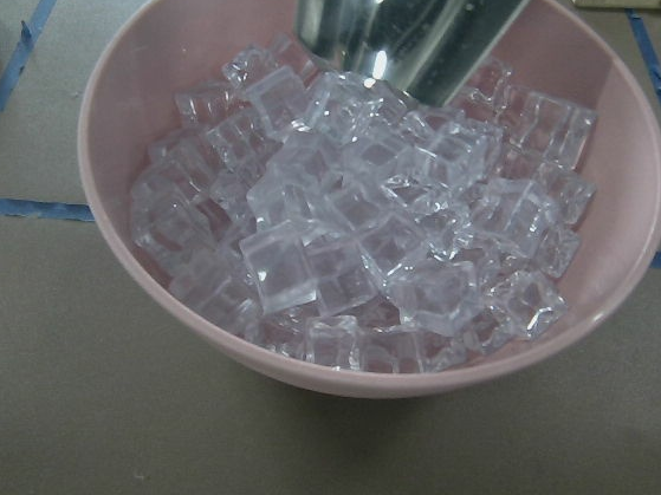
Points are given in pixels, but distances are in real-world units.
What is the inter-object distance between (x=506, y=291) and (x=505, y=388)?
2.41 inches

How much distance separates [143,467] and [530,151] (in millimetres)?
208

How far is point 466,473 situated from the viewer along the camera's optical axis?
22.5cm

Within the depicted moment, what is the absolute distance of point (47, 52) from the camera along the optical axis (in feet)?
1.091

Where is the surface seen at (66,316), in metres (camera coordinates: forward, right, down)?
(0.248, -0.120, 0.031)

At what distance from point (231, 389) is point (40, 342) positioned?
88 millimetres

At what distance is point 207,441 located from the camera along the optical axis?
0.224 meters

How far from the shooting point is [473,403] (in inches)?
9.46

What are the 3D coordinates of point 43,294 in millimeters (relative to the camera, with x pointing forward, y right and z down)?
(252, -133, 22)

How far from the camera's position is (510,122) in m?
0.251

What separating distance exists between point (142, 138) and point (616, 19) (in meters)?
0.340

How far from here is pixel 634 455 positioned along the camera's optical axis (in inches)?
9.19

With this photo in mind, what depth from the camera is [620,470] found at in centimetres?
23.0

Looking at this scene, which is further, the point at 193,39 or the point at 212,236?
the point at 193,39

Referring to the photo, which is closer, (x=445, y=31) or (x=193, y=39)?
(x=445, y=31)

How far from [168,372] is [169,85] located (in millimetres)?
124

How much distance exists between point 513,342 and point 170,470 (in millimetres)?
142

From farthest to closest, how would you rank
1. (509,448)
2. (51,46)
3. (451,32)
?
(51,46) > (509,448) > (451,32)

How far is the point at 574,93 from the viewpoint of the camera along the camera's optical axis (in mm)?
234

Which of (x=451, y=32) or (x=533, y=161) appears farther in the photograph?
(x=533, y=161)

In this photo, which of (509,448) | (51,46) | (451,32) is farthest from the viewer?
(51,46)

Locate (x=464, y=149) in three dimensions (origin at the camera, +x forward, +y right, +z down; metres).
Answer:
(0.236, 0.057, -0.042)

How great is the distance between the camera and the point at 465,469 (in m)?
0.226
